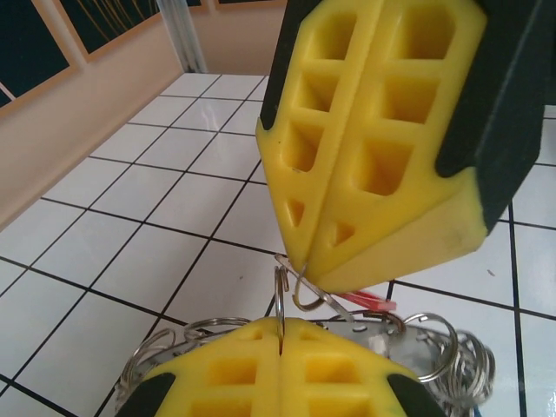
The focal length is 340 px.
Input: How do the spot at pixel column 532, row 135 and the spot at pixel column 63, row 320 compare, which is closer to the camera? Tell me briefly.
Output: The spot at pixel column 532, row 135, it seems.
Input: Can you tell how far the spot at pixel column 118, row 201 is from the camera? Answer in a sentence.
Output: I'd estimate 468 millimetres.
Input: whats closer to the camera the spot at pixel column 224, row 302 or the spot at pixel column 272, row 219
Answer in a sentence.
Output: That would be the spot at pixel column 224, row 302.
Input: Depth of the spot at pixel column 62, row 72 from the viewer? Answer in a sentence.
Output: It's about 546 millimetres away.
